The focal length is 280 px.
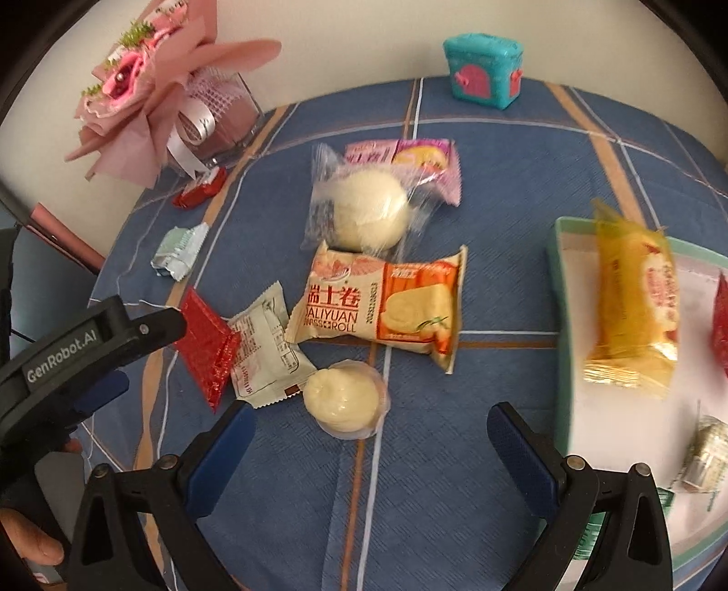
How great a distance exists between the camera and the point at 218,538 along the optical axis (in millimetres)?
141

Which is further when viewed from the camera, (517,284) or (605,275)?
(517,284)

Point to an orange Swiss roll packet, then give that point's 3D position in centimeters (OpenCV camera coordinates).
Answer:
[382,309], at (0.7, -0.6, 14.1)

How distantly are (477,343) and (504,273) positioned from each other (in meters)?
0.05

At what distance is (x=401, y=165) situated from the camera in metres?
0.17

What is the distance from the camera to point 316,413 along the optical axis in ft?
0.43

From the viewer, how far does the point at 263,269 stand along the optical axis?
0.22 meters

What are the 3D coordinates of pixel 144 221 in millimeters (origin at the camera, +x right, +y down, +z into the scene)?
(-418, -186, 371)

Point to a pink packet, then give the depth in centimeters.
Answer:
(409,157), 17.5 centimeters

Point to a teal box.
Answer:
(484, 70)

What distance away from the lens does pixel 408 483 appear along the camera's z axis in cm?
13.3

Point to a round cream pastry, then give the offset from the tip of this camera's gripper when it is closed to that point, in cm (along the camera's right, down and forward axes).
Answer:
[344, 400], offset (-1.3, 0.1, -0.1)

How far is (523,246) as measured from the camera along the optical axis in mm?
163

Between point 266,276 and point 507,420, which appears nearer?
point 507,420

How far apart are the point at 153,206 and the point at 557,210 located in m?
0.60

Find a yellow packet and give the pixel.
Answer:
(634, 299)

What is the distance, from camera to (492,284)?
6.33 inches

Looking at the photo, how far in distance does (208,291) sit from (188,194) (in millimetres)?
174

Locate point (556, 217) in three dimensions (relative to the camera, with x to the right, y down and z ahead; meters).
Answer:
(0.138, -0.077, 0.162)

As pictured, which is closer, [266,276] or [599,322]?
[599,322]

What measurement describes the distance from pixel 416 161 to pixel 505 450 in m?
0.18

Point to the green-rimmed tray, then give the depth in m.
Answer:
(559,291), 0.131 m

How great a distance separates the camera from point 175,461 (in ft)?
0.20
